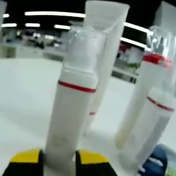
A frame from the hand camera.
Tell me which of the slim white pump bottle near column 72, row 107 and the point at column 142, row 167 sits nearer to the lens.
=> The slim white pump bottle near column 72, row 107, it seems.
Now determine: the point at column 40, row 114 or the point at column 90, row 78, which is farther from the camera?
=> The point at column 40, row 114, by depth.
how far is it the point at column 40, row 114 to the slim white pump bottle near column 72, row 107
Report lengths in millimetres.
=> Straight line: 124 mm.
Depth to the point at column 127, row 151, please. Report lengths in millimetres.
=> 131 mm.
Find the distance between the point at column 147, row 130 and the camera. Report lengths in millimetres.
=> Close to 114 mm.
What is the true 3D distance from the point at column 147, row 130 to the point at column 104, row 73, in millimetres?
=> I get 85 mm.
